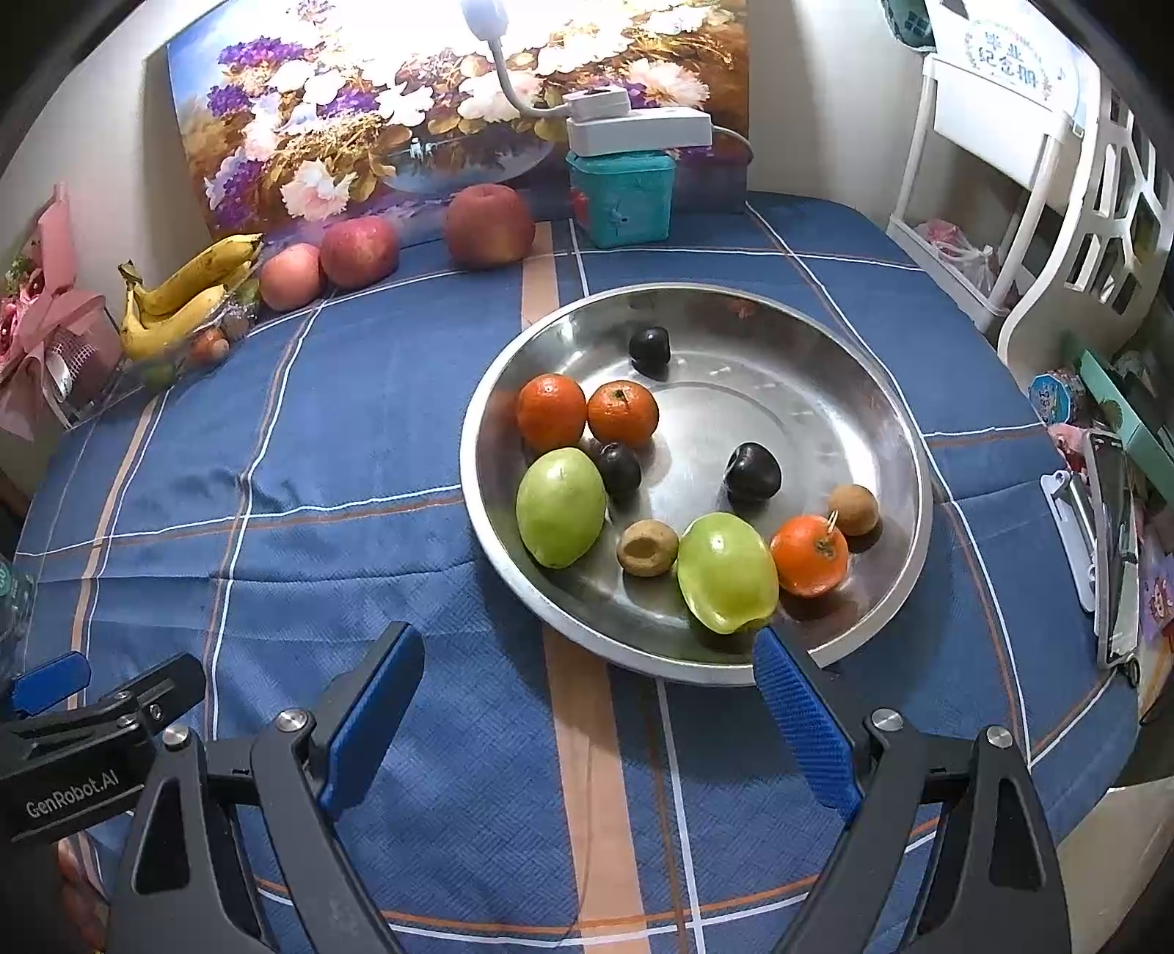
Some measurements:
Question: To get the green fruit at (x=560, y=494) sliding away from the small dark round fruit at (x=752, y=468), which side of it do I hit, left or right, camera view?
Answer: right

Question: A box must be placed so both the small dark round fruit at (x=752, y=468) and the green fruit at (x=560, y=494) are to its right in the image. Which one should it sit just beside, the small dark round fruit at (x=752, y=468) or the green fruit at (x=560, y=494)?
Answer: the green fruit

